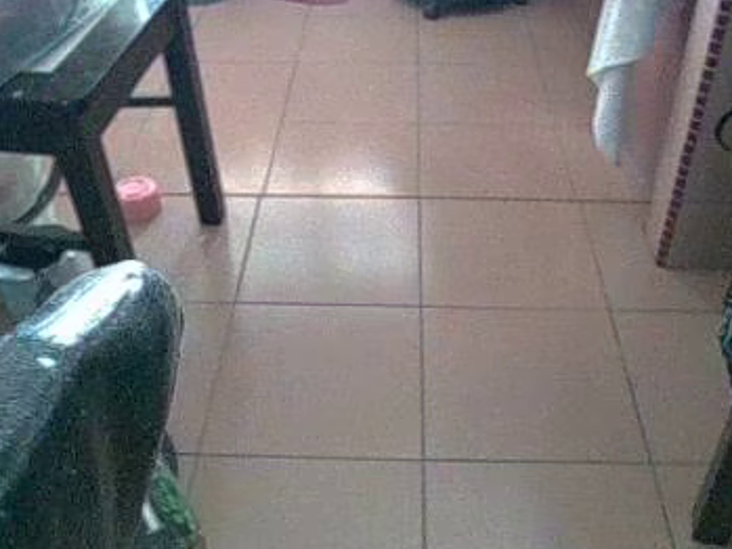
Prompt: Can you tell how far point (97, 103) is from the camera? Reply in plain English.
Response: It's roughly 85.9 cm from the lens.

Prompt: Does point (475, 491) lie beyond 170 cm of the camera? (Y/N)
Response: N.

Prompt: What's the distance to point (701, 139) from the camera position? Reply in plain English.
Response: Depth: 110.3 cm.

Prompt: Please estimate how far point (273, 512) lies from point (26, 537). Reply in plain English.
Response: Just about 91.2 cm.

